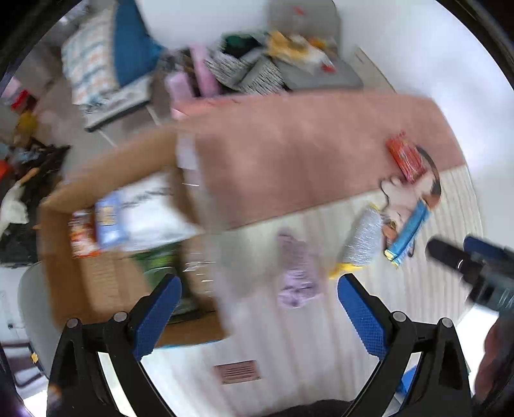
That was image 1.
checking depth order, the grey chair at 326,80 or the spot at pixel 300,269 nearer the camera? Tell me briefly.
The closer one is the spot at pixel 300,269.
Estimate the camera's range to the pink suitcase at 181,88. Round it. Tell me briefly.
Close to 67 cm.
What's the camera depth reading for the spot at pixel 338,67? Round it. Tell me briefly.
70 cm.
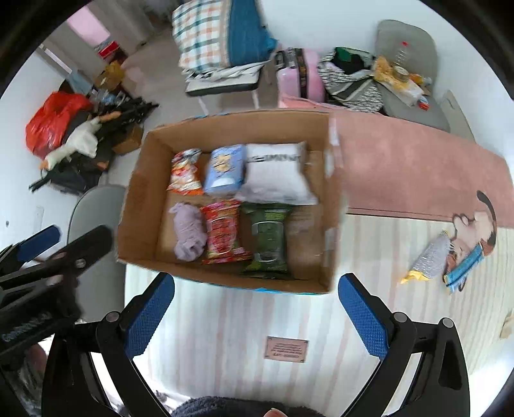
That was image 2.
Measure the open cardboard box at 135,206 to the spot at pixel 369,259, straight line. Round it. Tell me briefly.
Roughly 42 cm.
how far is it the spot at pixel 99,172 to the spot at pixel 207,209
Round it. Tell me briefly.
Somewhere around 187 cm.
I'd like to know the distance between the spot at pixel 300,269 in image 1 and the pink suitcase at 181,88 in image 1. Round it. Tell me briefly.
The distance is about 85 cm.
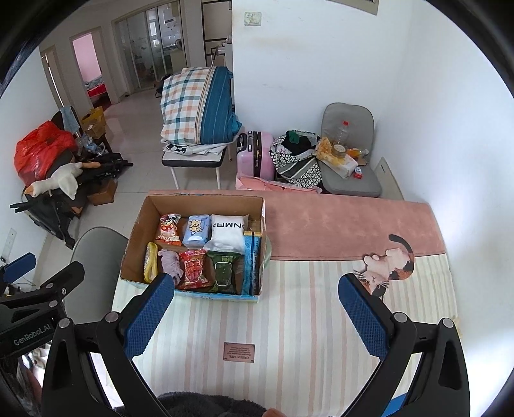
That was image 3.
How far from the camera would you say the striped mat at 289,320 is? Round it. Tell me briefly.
Somewhere near 43 cm.
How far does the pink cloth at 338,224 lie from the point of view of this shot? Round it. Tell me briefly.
Looks like 58 cm.
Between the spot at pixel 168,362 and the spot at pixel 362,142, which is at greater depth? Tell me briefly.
The spot at pixel 362,142 is more distant.
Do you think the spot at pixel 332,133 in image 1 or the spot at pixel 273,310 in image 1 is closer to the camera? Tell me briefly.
Pretty sure it's the spot at pixel 273,310 in image 1.
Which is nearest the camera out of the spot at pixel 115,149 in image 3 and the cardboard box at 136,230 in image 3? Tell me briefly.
The cardboard box at 136,230 in image 3 is nearer the lens.
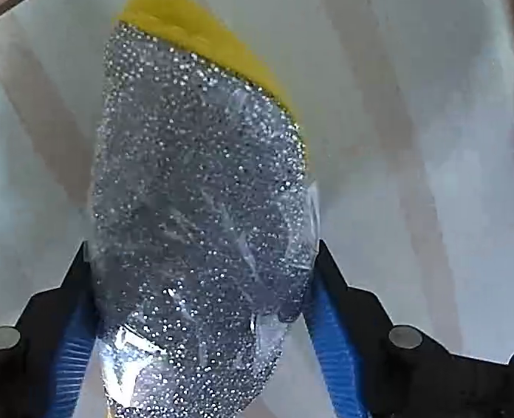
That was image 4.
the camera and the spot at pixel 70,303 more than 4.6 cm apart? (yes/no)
yes
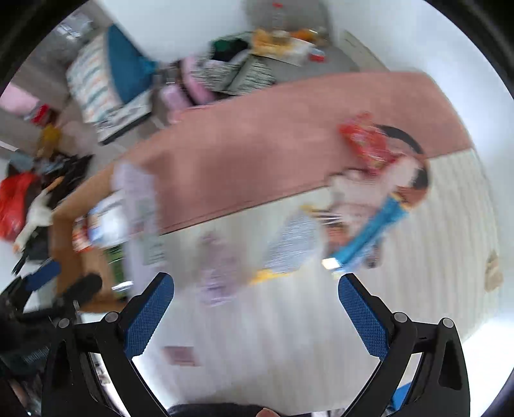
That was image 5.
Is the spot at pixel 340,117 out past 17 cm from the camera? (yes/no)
yes
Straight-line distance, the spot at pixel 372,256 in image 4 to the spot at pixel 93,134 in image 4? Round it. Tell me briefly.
Straight line: 8 cm.
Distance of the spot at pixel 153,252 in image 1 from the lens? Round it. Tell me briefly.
25 cm from the camera.
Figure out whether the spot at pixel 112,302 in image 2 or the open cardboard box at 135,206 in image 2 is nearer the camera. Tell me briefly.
The open cardboard box at 135,206 in image 2 sits closer.
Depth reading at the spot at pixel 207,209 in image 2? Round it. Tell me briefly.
It's about 34 cm away.
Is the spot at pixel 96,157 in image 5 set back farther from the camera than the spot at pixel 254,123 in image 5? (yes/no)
yes
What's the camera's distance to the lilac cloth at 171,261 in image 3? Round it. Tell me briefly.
46 cm from the camera.
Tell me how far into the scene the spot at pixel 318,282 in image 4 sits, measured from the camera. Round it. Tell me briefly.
Close to 10 cm.
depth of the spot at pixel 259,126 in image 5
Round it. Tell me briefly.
I'd say 34 cm.
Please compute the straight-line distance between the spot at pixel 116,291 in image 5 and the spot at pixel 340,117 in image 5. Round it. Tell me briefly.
I'd say 53 cm.
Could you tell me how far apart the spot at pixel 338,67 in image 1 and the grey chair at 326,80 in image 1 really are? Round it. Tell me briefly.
That's roughly 16 cm.
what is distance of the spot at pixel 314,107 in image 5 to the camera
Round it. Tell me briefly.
Maybe 32 cm.
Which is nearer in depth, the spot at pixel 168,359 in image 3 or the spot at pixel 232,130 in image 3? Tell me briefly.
That's the spot at pixel 168,359 in image 3.
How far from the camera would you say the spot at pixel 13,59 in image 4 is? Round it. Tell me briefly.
The camera is 9 cm from the spot at pixel 13,59 in image 4.
